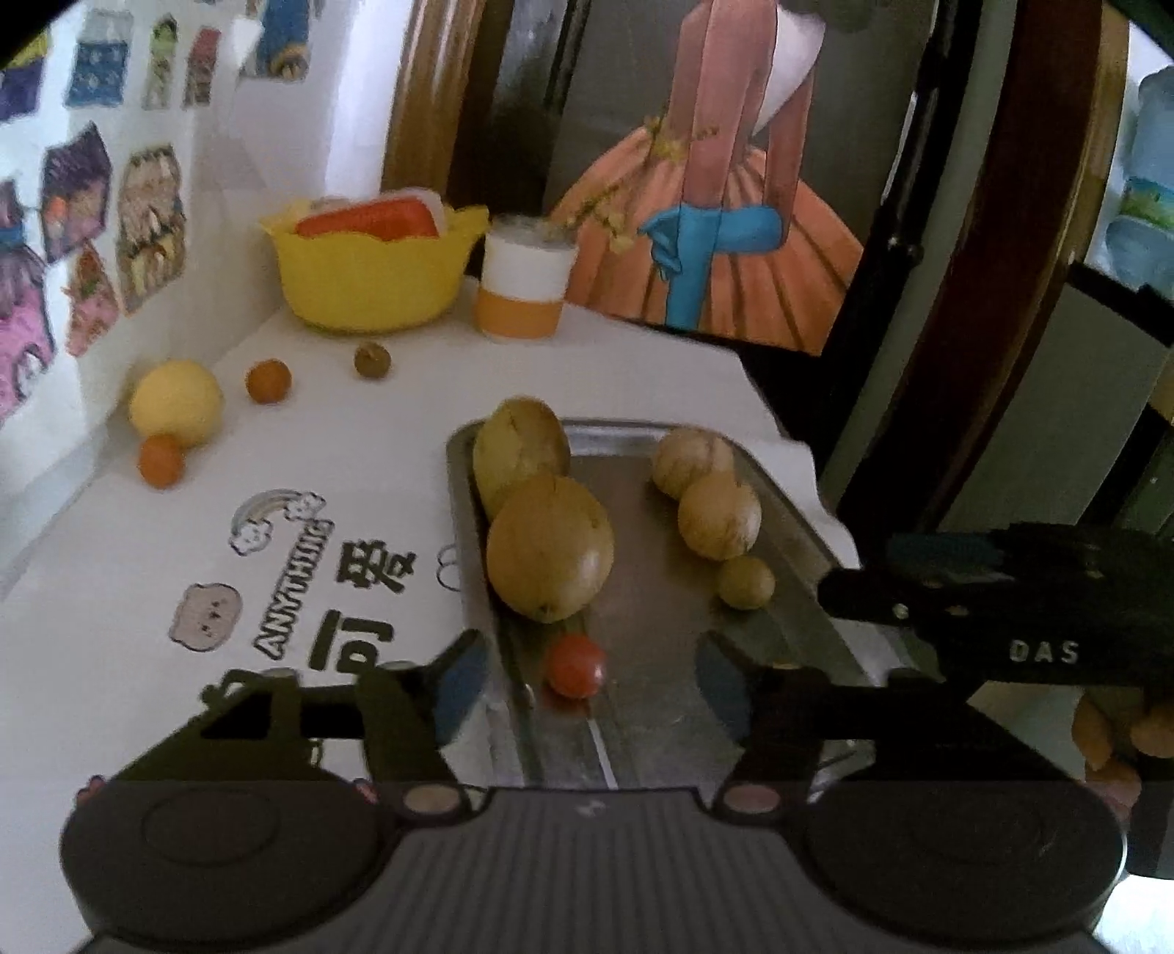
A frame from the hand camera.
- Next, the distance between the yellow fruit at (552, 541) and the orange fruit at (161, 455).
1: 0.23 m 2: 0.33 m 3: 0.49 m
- 1: 0.23 m
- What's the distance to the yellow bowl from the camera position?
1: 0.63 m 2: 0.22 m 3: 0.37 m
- 3: 0.37 m
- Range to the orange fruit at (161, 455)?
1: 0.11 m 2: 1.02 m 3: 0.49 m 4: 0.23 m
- 4: 0.23 m
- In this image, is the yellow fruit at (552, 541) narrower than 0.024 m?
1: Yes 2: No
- 2: No
